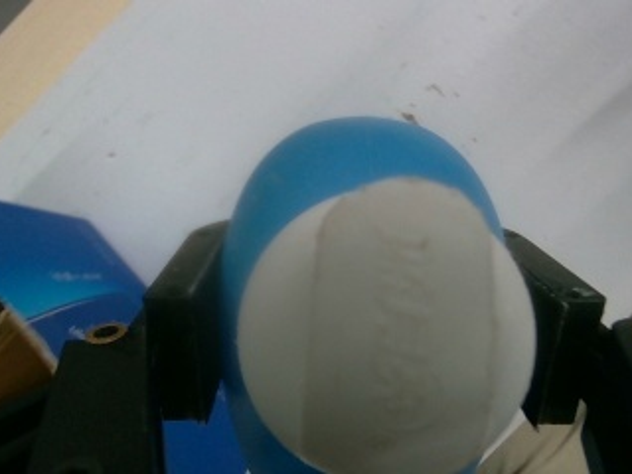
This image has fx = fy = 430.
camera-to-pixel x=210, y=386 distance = 81 mm.
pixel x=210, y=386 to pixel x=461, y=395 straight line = 45 mm.
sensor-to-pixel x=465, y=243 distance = 62 mm.
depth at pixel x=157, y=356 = 74 mm.
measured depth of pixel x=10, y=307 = 214 mm.
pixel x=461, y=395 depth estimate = 62 mm.
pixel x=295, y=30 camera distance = 380 mm.
